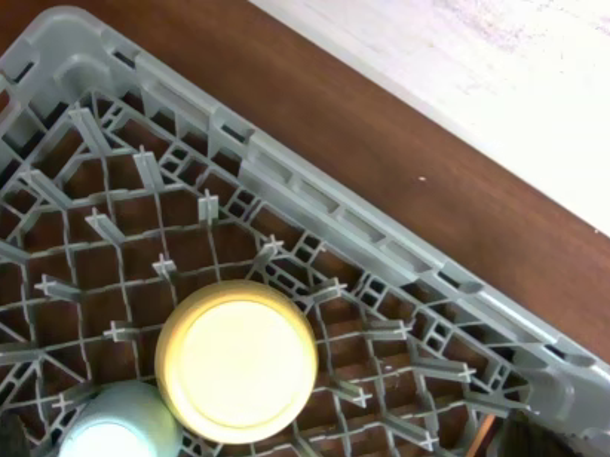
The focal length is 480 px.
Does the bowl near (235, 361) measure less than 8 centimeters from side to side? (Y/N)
N
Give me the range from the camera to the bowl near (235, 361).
~12.3 inches
